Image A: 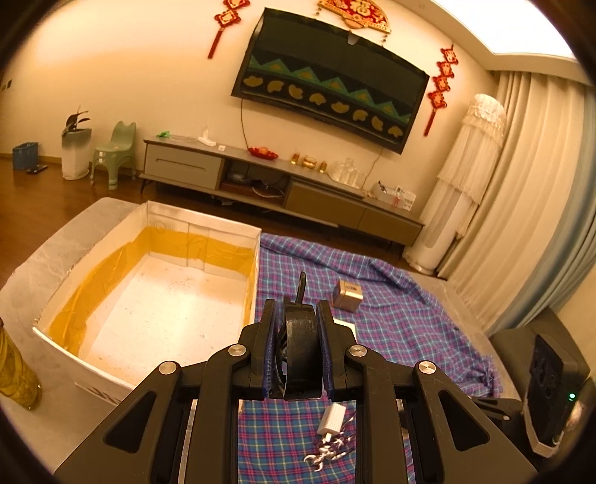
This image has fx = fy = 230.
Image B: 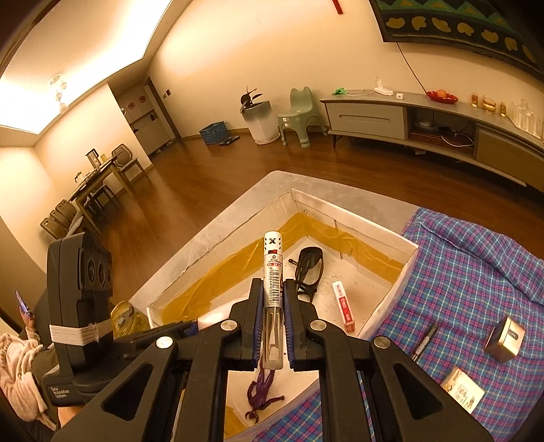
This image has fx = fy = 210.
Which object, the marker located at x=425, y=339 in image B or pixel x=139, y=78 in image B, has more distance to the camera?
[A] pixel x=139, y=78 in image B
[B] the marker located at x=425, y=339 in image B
[A]

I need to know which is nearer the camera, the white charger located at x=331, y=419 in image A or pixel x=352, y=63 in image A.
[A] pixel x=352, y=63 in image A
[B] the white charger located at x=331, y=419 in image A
[B]

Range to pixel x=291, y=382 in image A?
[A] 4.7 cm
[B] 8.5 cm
[B]

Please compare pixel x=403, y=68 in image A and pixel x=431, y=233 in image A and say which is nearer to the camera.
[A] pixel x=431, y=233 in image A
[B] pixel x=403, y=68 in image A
[B]

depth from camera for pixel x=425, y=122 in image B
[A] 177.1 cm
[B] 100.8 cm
[B]

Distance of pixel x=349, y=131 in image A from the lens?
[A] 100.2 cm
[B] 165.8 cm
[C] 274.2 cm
[B]

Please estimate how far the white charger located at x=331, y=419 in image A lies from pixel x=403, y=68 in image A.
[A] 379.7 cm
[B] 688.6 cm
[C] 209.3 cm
[C]

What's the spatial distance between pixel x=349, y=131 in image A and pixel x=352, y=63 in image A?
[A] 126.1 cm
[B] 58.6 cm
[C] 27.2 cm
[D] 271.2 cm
[B]

